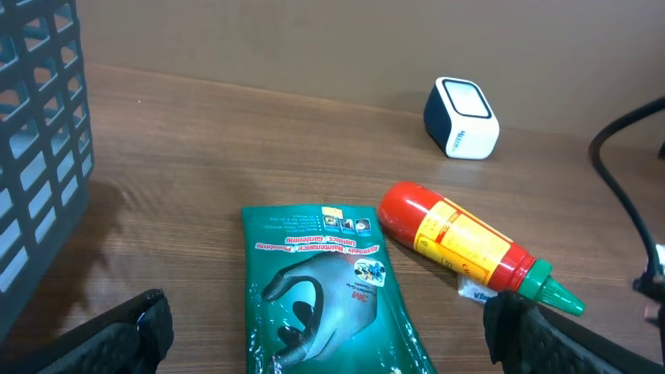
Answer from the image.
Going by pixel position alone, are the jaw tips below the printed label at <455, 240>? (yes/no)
Yes.
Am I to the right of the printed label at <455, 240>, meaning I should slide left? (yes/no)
no
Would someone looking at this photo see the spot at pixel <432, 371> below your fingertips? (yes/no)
Yes.
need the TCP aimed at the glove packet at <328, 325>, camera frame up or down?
To face the glove packet at <328, 325> head-on, the arm should shift in its camera frame down.
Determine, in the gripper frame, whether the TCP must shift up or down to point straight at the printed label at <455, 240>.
For pointing at the printed label at <455, 240>, the required vertical shift in the gripper's own frame is down.
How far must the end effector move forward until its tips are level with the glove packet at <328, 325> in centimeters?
The forward offset of the glove packet at <328, 325> from the gripper's fingertips along the approach axis is 10 cm.
